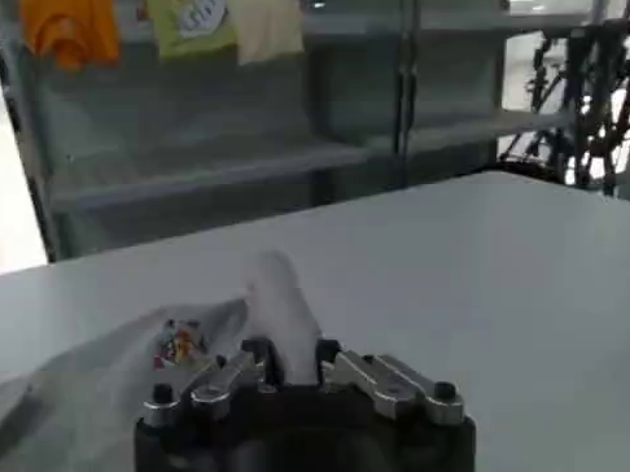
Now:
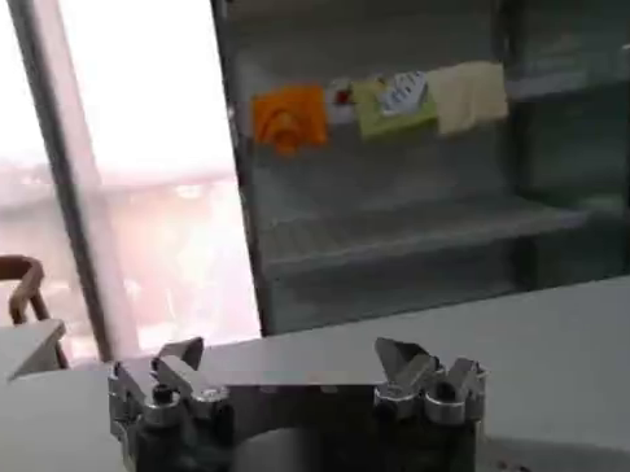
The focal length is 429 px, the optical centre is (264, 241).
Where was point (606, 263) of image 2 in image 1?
[379, 194]
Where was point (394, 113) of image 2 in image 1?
[193, 35]
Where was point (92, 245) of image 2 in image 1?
out of view
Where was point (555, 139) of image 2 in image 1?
[345, 81]
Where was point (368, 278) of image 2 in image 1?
[181, 215]
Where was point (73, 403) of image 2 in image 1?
out of view
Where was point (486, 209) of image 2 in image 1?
[288, 145]
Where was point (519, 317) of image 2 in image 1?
[288, 232]
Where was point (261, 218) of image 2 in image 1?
[56, 150]
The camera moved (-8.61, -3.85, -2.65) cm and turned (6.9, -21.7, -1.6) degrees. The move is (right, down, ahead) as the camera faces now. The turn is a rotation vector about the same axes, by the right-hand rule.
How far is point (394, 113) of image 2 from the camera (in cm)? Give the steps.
Match in image 1: (193, 35)
Lens distortion: small
Without the rotation = (193, 35) rotated by (-6.9, 21.7, 1.6) degrees = (362, 94)
Shift in x = 362 − 394 = -32 px
Pixels from centre = 362 − 264 = 98 px
Depth = (focal length × move right − pixels from centre × move ahead) / shift = (429 × (-8.61) − 98 × (-2.65)) / (-32) = (-3693.69 − (-259.7)) / (-32) = -3433.99 / (-32) = 107.3 cm
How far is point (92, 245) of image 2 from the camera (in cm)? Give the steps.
Match in image 1: out of view, so can't triangulate
Depth ≈ 173.9 cm
